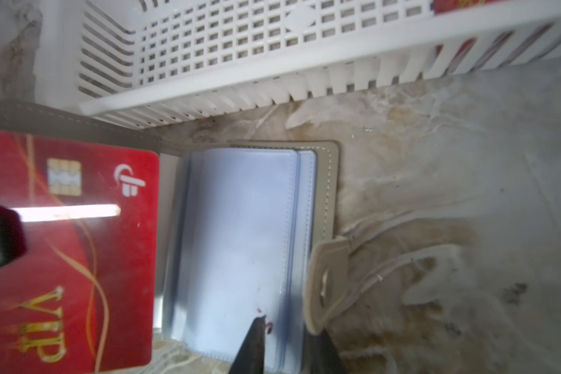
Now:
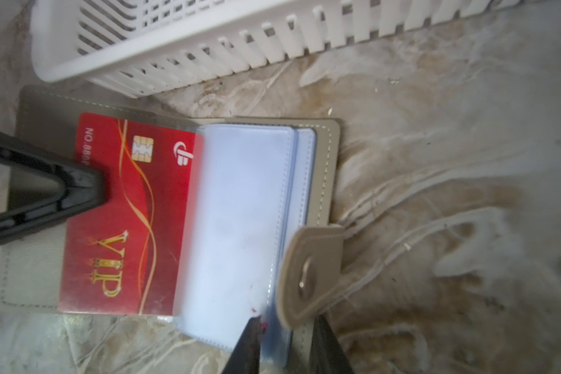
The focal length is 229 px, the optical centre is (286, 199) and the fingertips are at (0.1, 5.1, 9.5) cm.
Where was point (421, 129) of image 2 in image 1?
[391, 173]
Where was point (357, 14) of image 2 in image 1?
[333, 70]
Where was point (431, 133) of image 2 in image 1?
[400, 177]
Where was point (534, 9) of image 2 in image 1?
[482, 76]
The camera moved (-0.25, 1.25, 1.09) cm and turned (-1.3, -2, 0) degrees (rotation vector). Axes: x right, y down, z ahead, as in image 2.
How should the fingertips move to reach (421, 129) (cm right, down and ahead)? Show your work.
In image 1: (391, 173)
Lens distortion: small
With the camera's turn undone = (391, 173) rotated by (1.3, 2, 0) degrees = (401, 167)
Disparity in y = 167 - 129 = 38 px
Pixels from centre = 167 - 199 = -32 px
Depth = (focal length × move down - pixels from centre × move ahead) / disparity = (229 × 1.25 - (-32) × 1.09) / 38 = (286.25 - (-34.88)) / 38 = 321.13 / 38 = 8.5 cm
Right of the camera ≈ 5.0 cm
Down from the camera ≈ -2.4 cm
Offset = (right, down, depth) - fingertips = (5.0, -2.4, 8.5) - (0.1, 5.1, 9.5) = (4.9, -7.5, -1.0) cm
Would closing now pinch that exact spot? no
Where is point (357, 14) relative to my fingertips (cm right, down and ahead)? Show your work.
In image 1: (333, 70)
Lens distortion: small
With the camera's turn undone = (333, 70) rotated by (1.3, 2, 0) degrees = (342, 62)
Disparity in y = 62 - 14 = 48 px
Pixels from centre = 62 - 199 = -137 px
Depth = (focal length × move down - pixels from centre × move ahead) / disparity = (229 × 1.25 - (-137) × 1.09) / 48 = (286.25 - (-149.33)) / 48 = 435.58 / 48 = 9.1 cm
Right of the camera ≈ 2.8 cm
Down from the camera ≈ -6.9 cm
Offset = (right, down, depth) - fingertips = (2.8, -6.9, 9.1) - (0.1, 5.1, 9.5) = (2.7, -12.0, -0.4) cm
Would closing now pinch that exact spot? no
